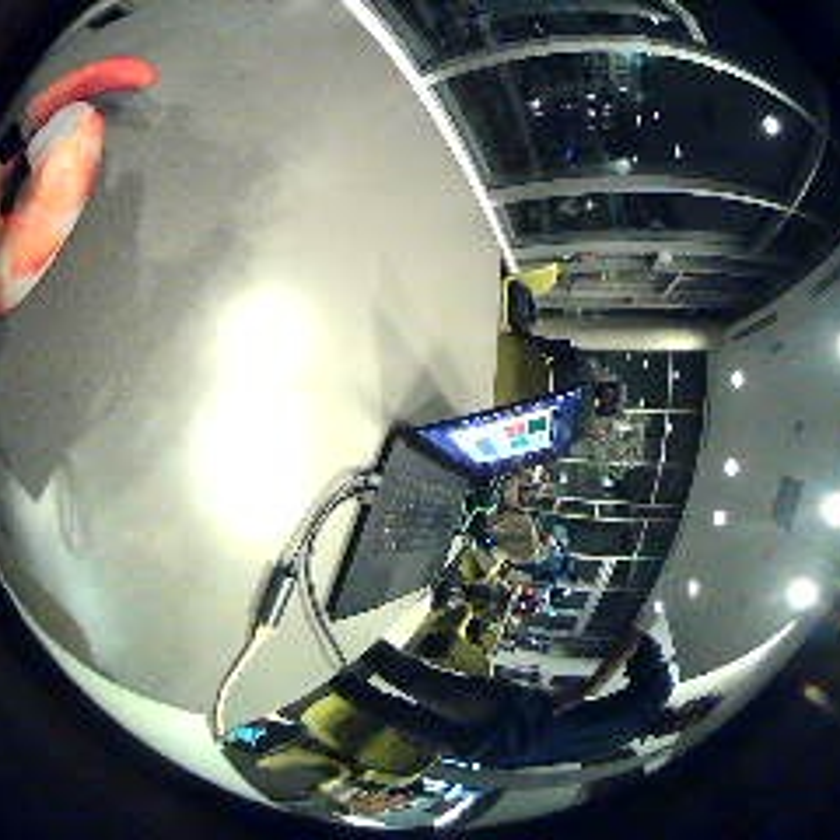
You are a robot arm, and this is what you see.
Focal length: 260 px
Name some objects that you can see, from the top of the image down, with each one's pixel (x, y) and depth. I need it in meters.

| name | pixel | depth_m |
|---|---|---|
| black laptop | [400, 540] | 0.315 |
| yellow chair | [474, 565] | 2.146 |

